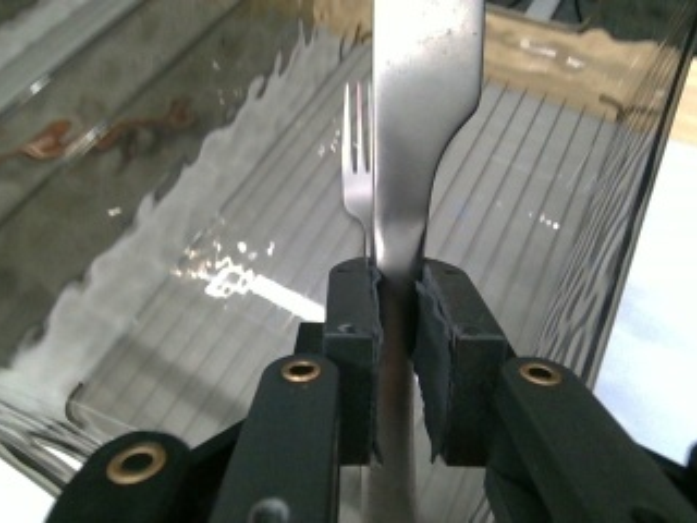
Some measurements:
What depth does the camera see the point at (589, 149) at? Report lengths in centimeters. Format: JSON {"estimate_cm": 22.7}
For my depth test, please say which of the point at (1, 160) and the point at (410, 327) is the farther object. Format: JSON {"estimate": "point at (1, 160)"}
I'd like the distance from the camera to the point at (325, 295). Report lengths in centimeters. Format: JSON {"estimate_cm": 19.7}
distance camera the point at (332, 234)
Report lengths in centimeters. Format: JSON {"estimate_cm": 21.1}
